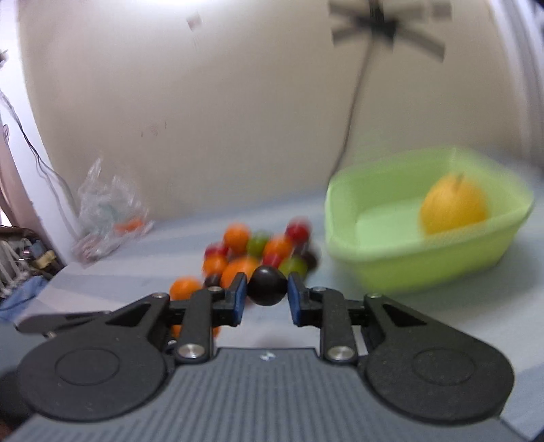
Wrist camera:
1. how far between the surface at (194,208) and the surface at (129,173)
In centimetres, please. A rough figure will do. Answer in JSON.
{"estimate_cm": 19}
2. The surface at (357,173) — depth in centimetres? A rough figure will do. Answer in JSON.
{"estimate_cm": 24}
3. How far back from the lens is the surface at (194,208) in centimetres? A rough figure will do. Answer in JSON.
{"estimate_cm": 52}
4. Under 20 cm from the camera, the surface at (441,211)? Answer in JSON.
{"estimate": true}
5. Which object lies further away from the lens, the surface at (56,158) or the surface at (301,169)? Answer in JSON.
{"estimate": "surface at (56,158)"}
